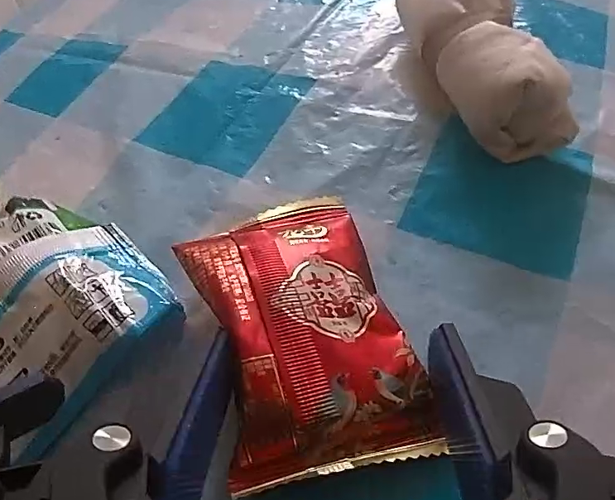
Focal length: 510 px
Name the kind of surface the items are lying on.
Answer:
A checked, plastic-covered tablecloth
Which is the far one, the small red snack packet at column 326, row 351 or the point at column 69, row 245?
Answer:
point at column 69, row 245
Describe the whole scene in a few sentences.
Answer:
A shiny red packet with gold edges, decorated with birds and a white emblem, lies between two gripper fingers. To the left is a blue and white package with a bit of green behind it, and a pale, wrapped or knotted bundle sits at the upper right. Everything rests on a blue and white checked covering.
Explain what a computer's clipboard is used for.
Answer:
It temporarily holds copied or cut data so that it can be pasted elsewhere.
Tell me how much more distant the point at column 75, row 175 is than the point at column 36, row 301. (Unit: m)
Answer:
0.065
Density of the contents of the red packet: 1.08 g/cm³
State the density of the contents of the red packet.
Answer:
1.08 g/cm³
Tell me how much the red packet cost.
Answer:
Can't tell from the photo
